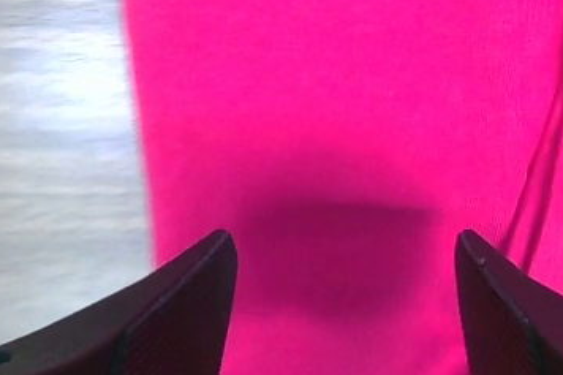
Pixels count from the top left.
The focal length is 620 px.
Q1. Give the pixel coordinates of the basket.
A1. I can't spot any basket.

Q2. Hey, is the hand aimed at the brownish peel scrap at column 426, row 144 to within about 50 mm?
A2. I can't answer that: there isn't a brownish peel scrap in the photo.

Q3. Any pink cloth in view?
A3. yes

